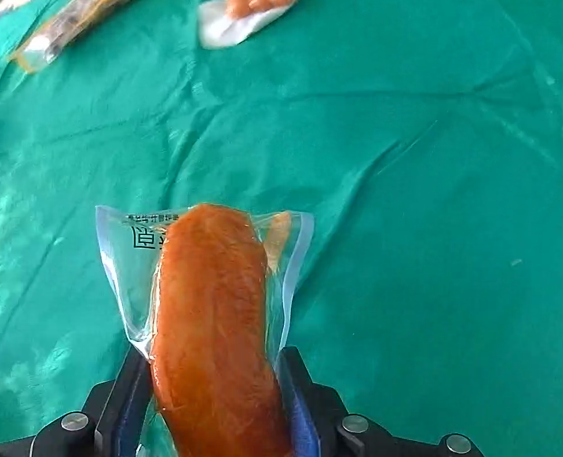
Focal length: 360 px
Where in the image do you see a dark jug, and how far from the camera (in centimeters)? I don't see a dark jug.
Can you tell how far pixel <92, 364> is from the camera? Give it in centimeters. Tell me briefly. Approximately 15 centimeters.
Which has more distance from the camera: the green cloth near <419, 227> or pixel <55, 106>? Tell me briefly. Pixel <55, 106>, by depth.
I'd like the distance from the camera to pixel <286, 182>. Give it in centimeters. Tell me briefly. Somewhere near 18 centimeters.
